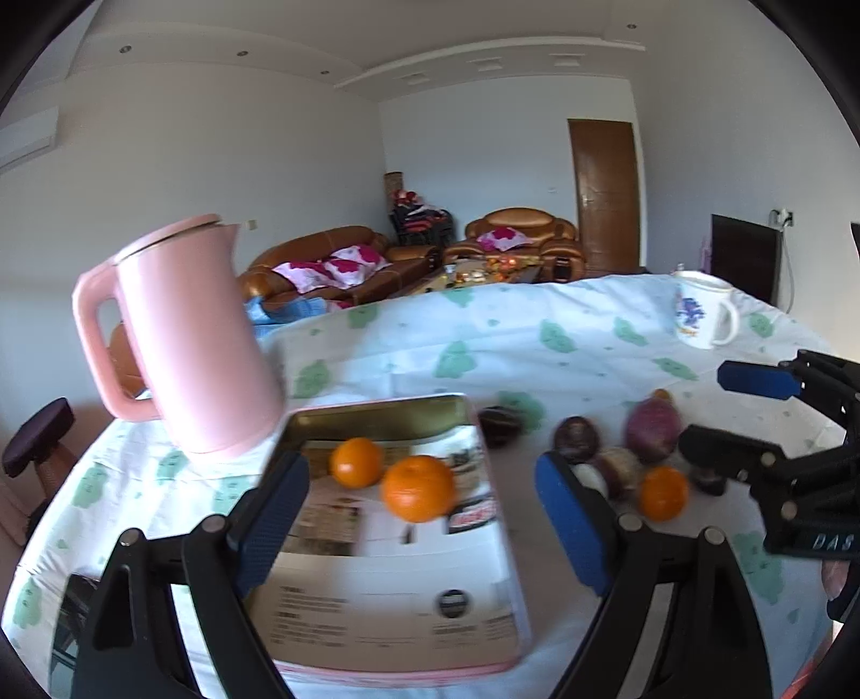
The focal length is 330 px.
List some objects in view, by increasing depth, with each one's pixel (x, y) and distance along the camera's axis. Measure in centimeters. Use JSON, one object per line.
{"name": "purple onion", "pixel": [653, 427], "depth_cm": 19.2}
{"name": "pink electric kettle", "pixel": [215, 392], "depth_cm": 26.5}
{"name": "pink and white pillow", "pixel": [306, 277], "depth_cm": 228.9}
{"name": "pink and white pillow", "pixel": [349, 273], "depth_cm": 261.2}
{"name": "pink and white pillow", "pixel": [365, 255], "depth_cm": 298.9}
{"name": "brown wooden door", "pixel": [604, 159], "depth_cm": 305.8}
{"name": "brown leather sofa", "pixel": [409, 264], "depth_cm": 316.1}
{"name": "pink and white pillow", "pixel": [501, 239], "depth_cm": 327.4}
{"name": "brown leather sofa", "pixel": [553, 237], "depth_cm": 333.2}

